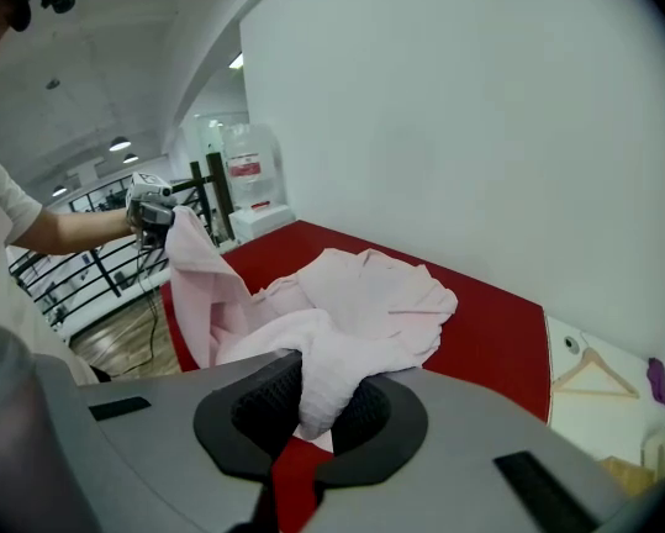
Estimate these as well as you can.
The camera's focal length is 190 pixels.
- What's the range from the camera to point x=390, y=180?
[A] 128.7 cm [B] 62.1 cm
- B
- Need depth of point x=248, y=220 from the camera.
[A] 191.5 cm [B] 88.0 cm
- B
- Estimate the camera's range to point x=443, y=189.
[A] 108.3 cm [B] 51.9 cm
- B
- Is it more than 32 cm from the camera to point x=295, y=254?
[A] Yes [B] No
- A
